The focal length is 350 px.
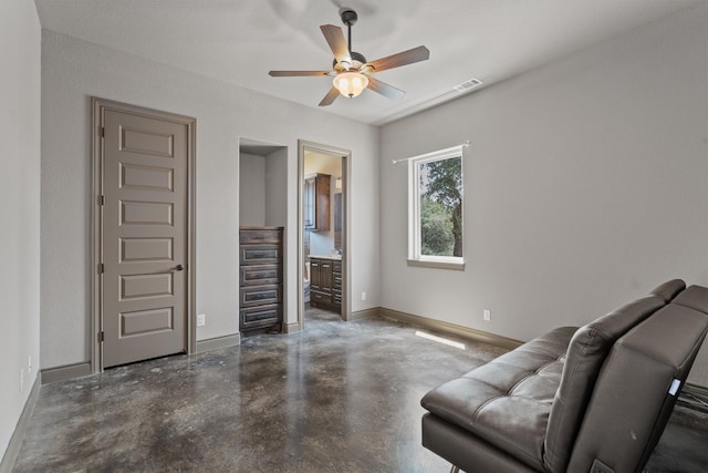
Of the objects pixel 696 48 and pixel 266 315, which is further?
pixel 266 315

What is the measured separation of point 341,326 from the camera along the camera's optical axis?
4.77m

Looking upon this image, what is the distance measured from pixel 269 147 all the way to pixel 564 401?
163 inches

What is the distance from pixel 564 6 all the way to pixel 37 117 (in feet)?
13.5

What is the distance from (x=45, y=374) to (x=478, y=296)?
4.19 meters

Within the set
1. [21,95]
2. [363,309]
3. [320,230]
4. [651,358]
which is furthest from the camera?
[320,230]

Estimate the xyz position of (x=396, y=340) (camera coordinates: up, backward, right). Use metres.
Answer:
(-1.22, -4.11, 0.50)

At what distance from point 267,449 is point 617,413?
178cm

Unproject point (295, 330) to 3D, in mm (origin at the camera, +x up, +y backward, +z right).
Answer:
(-1200, -4469, -741)

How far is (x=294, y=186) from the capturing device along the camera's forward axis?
14.8 ft

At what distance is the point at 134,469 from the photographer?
1.86 meters

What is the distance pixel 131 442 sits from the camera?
2104 mm

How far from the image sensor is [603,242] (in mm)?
3113

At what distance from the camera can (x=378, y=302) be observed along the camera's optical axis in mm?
5414

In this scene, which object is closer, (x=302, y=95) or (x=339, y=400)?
(x=339, y=400)

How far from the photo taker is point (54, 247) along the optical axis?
9.68ft

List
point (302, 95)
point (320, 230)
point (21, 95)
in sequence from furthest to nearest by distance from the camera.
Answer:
point (320, 230) → point (302, 95) → point (21, 95)

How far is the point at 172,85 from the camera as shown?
3551mm

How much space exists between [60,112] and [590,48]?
15.4 ft

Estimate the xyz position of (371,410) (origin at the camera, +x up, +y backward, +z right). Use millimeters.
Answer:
(-1230, -2480, 121)

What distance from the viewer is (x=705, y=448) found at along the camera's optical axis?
2006mm

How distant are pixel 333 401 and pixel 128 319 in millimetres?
2134

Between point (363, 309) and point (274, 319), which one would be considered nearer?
point (274, 319)
